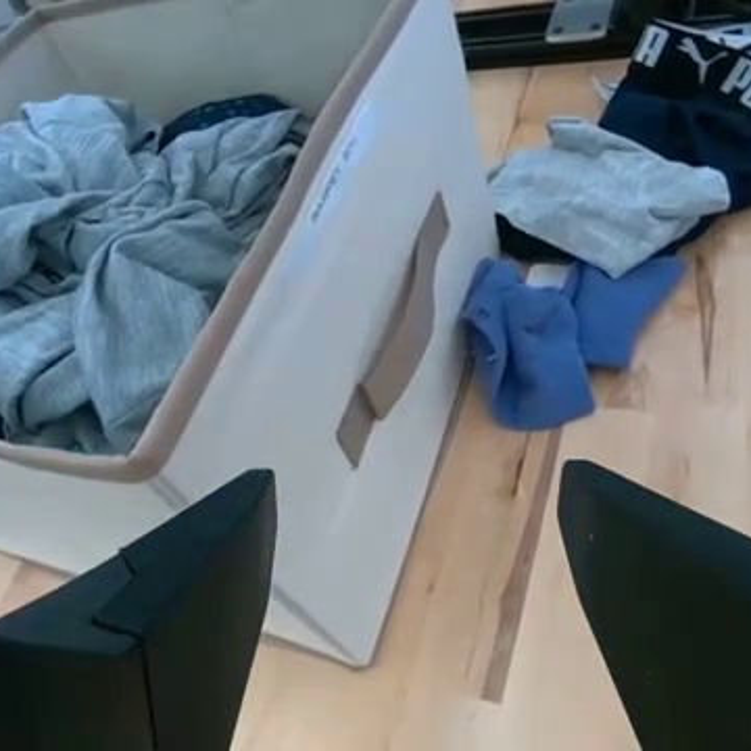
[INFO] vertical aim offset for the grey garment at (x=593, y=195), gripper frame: 0.8 inches up
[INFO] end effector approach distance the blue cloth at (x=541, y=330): 10.8 inches
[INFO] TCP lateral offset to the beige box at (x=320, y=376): 1.1 inches left
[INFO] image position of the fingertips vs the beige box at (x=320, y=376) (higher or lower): Lower
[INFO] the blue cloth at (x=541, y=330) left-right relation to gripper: Right
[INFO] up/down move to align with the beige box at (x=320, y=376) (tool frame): 1.1 inches down
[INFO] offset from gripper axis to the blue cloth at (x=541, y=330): 3.5 inches right, 1.9 inches down
